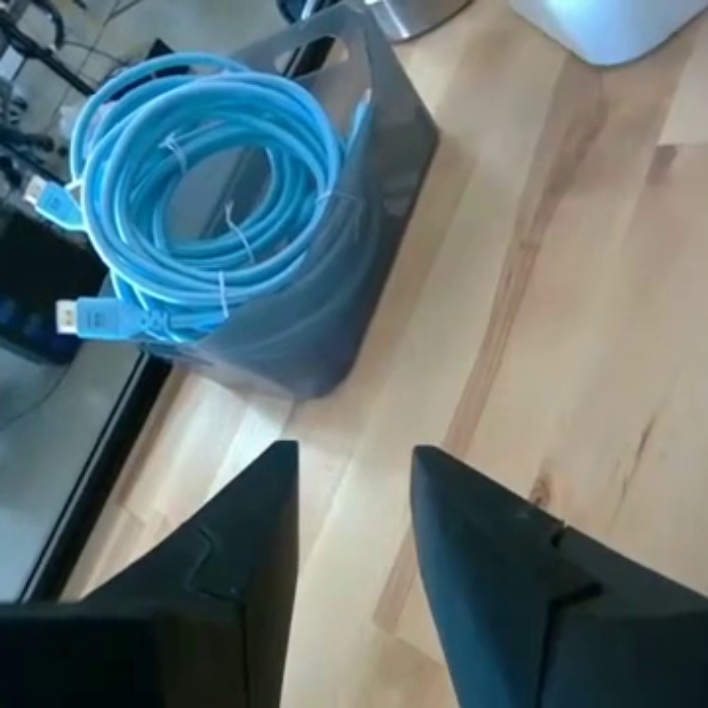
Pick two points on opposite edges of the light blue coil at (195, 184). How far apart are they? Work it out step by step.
True span: about 13.6 cm
Edges: (94, 247), (322, 107)
Span in the image = sqrt((322 - 94)^2 + (247 - 107)^2) = 268 px
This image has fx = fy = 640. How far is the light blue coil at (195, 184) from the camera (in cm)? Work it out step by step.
Depth = focal length * true span / span in the image = 640 * 13.6 / 268 = 32.5 cm
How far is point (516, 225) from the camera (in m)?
0.29
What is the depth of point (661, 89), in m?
0.27
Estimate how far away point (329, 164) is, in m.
0.32
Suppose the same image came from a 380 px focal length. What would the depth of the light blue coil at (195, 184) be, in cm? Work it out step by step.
Depth = focal length * true span / span in the image = 380 * 13.6 / 268 = 19.3 cm
